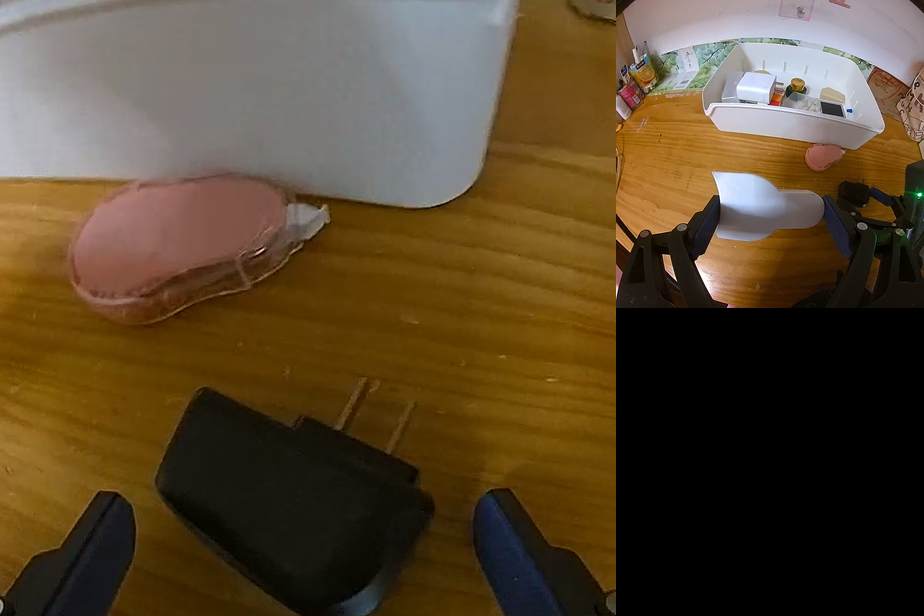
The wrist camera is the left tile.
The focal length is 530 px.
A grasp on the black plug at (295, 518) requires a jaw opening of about 37 mm.
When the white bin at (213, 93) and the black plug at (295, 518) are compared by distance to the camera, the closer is the black plug.
